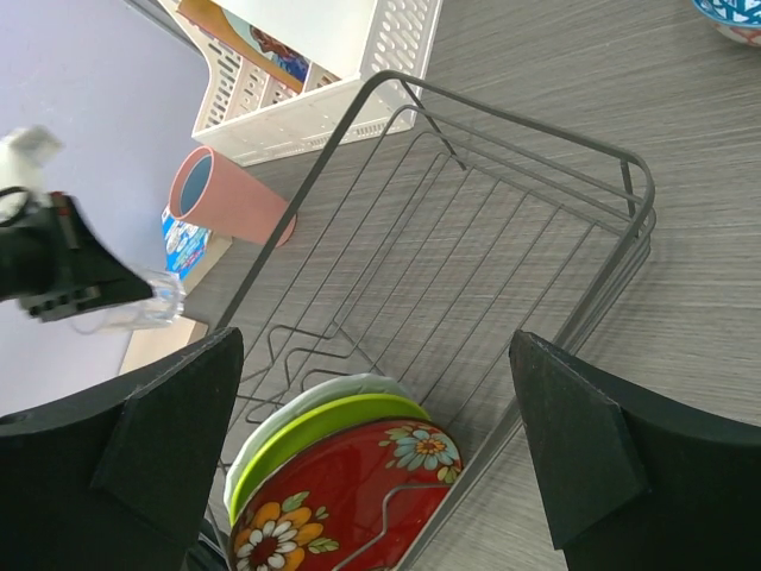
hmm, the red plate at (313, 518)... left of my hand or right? The red plate at (313, 518) lies to the gripper's left.
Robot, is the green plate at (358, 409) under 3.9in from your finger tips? no
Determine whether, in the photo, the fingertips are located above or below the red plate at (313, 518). The fingertips appear above the red plate at (313, 518) in the photo.
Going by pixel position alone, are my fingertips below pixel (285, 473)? No.
